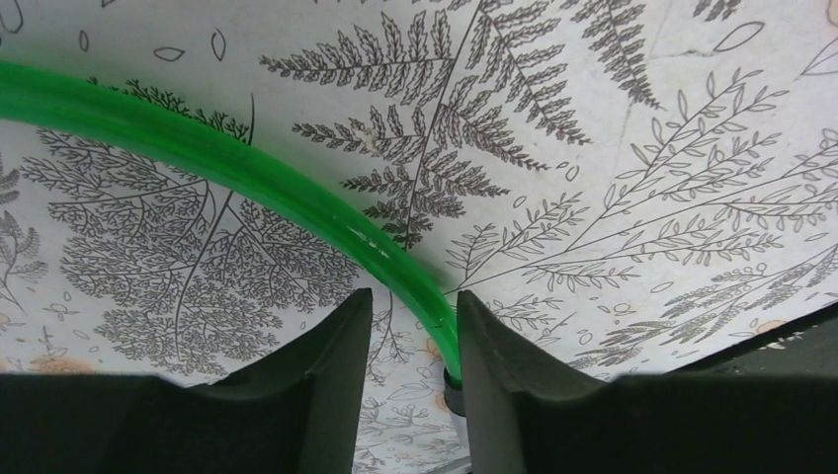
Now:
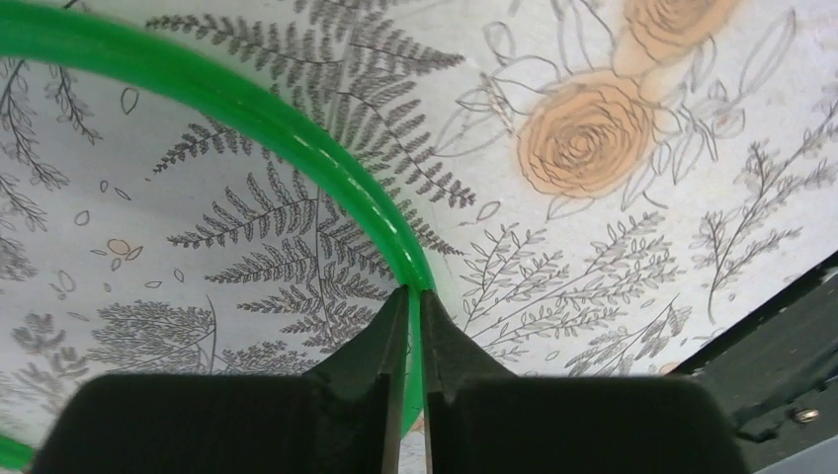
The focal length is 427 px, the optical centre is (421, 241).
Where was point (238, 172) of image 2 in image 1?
out of view
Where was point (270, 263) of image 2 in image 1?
[377, 55]
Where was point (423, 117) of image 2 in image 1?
out of view
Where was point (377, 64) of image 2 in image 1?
out of view
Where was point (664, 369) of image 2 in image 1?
[764, 327]
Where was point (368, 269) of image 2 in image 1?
[517, 102]
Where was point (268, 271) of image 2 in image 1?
[368, 70]
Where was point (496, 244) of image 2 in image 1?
[710, 101]
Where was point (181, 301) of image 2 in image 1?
[205, 99]
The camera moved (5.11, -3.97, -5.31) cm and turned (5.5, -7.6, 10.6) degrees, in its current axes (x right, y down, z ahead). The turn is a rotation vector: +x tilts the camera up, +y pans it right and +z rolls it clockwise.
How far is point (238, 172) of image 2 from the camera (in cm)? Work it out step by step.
Same point in image 1: out of view, so can't triangulate
Estimated depth ≈ 13.0 cm
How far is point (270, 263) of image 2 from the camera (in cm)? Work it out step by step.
Same point in image 1: (377, 55)
Lens distortion: small
Without the rotation = (377, 55) rotated by (-5.5, 7.6, -10.6) degrees = (406, 109)
Shift in y = 109 - 263 = -154 px
Pixels from centre = 109 - 241 = -132 px
Depth = (focal length · move down - pixels from centre · move ahead) / shift = (427 · (-3.97) - (-132) · (-5.31)) / (-154) = (-1695.19 - 700.92) / (-154) = -2396.11 / (-154) = 15.6 cm
